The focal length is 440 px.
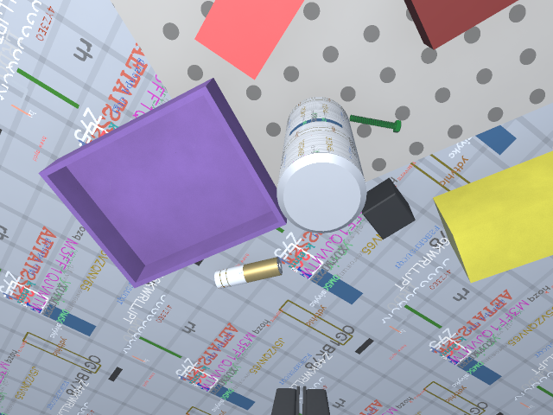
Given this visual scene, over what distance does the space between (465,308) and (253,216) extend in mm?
245

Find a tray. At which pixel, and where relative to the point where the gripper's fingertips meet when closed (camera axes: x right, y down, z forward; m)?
(169, 187), offset (-0.103, -0.071, 0.290)

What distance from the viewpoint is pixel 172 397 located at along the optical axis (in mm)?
548

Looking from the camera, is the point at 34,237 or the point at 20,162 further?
the point at 34,237

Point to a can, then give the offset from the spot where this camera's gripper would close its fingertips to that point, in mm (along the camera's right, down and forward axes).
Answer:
(320, 169), offset (18, -75, 130)

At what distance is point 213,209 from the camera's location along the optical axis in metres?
0.416

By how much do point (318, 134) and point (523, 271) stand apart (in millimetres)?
291

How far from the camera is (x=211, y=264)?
1.476ft

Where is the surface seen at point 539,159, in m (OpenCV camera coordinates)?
(0.227, -0.042, 0.369)

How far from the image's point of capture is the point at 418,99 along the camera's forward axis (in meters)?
0.358

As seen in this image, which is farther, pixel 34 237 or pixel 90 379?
pixel 90 379

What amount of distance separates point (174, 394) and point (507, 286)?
40.2cm

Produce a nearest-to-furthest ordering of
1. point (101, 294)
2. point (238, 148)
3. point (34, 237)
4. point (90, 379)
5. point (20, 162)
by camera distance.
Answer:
point (238, 148), point (20, 162), point (34, 237), point (101, 294), point (90, 379)

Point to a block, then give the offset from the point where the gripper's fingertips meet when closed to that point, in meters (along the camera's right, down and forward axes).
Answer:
(387, 209), offset (0.088, -0.051, 0.252)

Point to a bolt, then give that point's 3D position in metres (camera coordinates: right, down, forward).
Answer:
(377, 123), at (0.083, -0.070, 0.362)

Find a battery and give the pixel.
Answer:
(248,272)

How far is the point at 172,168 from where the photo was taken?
0.399 m

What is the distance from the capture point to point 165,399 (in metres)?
0.551

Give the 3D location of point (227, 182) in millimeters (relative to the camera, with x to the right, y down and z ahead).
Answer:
(-44, -22, 402)

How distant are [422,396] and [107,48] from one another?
0.497 metres

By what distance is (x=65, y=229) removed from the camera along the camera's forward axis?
0.441 metres

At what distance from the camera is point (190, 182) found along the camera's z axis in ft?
1.327
